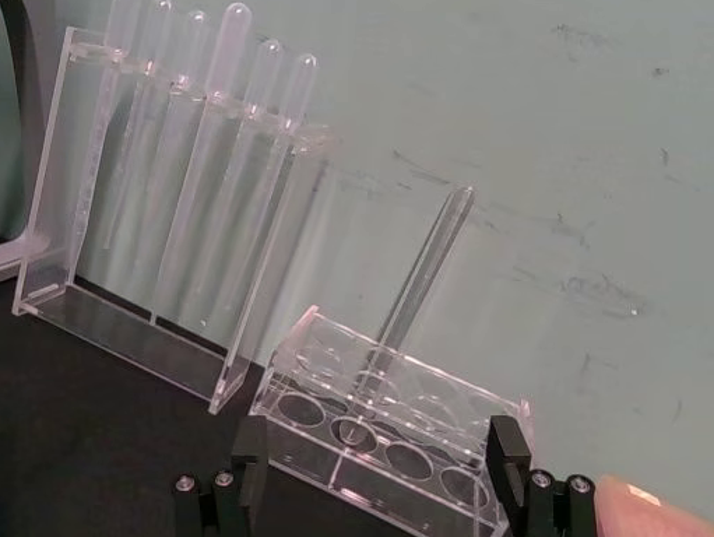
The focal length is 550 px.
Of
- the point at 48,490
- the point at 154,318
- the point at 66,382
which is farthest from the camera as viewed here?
the point at 154,318

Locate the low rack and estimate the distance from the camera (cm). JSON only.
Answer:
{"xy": [384, 434], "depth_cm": 36.6}

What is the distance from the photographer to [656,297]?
0.336 meters

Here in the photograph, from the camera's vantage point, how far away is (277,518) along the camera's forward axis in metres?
0.294

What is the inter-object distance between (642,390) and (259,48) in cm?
31.4

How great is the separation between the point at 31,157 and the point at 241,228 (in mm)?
155

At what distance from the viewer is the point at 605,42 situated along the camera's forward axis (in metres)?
0.305

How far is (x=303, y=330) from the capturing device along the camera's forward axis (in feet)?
1.171

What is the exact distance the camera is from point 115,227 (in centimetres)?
40.8

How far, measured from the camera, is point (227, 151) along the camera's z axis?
0.370 m

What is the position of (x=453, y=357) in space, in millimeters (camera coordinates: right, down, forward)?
(66, 60, 377)

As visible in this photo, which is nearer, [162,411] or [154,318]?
[162,411]

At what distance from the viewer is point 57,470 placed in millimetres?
270

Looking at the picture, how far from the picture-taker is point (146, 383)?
1.129 ft

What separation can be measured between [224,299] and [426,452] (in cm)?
17.9

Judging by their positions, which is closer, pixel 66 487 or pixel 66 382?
pixel 66 487

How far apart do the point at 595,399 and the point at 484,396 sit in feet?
0.236

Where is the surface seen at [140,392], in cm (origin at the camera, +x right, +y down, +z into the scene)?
(-13.3, 7.6, 33.7)
